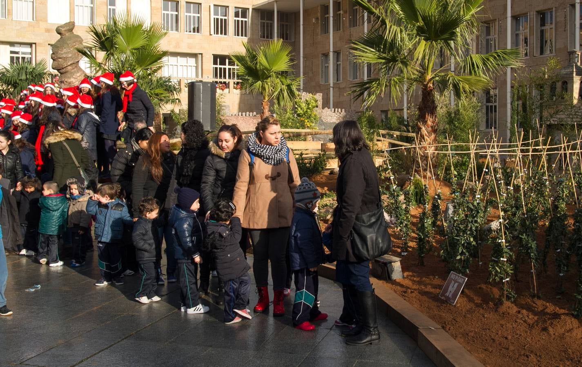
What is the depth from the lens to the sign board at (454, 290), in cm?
630.9
